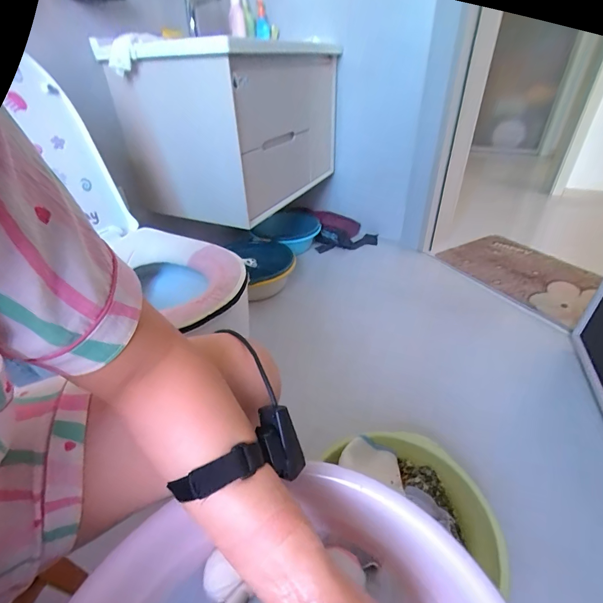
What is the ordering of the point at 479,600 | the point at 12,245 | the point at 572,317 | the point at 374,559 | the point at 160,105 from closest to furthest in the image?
the point at 12,245 → the point at 479,600 → the point at 374,559 → the point at 160,105 → the point at 572,317

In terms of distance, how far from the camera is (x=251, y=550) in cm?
25.9

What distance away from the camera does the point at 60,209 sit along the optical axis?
20.6cm

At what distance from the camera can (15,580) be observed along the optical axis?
331mm

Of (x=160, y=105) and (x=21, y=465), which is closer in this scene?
(x=21, y=465)

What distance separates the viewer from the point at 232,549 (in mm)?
262

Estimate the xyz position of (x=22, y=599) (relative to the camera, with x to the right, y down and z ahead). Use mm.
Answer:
(-396, 423, 474)

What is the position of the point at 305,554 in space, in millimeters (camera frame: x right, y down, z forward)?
(3, 196, 259)

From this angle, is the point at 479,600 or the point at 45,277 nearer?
the point at 45,277

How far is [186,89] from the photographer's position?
993mm

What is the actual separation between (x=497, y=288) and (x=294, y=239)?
888 mm

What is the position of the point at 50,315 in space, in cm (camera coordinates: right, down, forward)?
(-16.0, 0.9, 21.3)

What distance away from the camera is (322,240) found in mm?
1731

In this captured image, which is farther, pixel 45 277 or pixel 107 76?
pixel 107 76

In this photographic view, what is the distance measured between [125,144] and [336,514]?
131.7 centimetres

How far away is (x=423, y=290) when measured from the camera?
141.2 cm

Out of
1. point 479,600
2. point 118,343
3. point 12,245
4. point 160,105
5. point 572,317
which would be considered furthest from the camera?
point 572,317

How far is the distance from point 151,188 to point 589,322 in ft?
5.148

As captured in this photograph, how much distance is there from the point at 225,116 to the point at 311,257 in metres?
0.849

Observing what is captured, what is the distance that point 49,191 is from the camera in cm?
20.0

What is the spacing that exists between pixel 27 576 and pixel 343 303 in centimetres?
131.8

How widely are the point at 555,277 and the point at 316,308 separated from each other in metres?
1.022

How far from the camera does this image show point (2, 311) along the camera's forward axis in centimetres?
20.2
